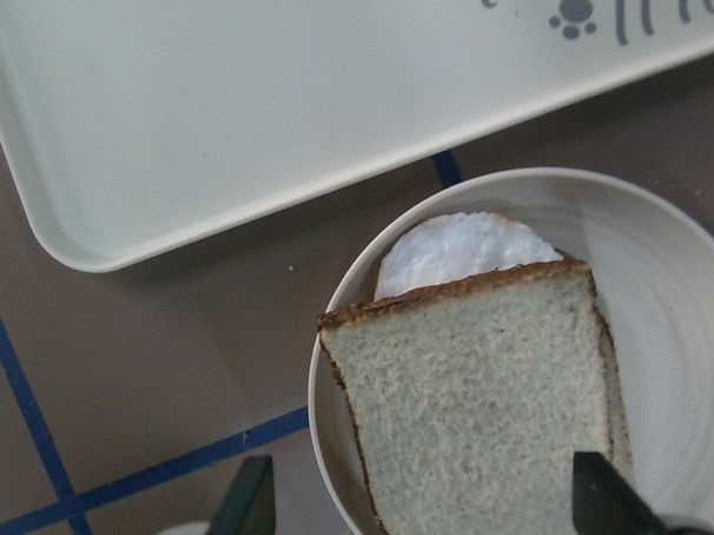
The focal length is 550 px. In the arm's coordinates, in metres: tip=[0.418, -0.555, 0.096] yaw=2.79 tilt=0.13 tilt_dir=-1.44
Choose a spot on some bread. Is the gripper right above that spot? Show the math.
Bread: at (483, 403)
Spot straight below the gripper: (418, 416)
Gap right in the image ≈ 0.026 m
Gap up in the image ≈ 0.005 m
Image right, in the arm's axes = (cos(yaw), sin(yaw)) = (cos(2.79), sin(2.79)) = (-0.939, 0.344)
Image up, in the arm's axes = (-sin(yaw), cos(yaw)) = (-0.344, -0.939)
Move = gap right × image right + gap up × image up = 0.026 × (-0.939, 0.344) + 0.005 × (-0.344, -0.939) = (-0.026, 0.004) m
New position = tip + move = (0.418, -0.555) + (-0.026, 0.004) = (0.392, -0.551) m
Distance to move = √((-0.026)² + 0.004²) = 0.026 m
Lined up (within 0.02 m)? 0.026 ≥ 0.02, so no
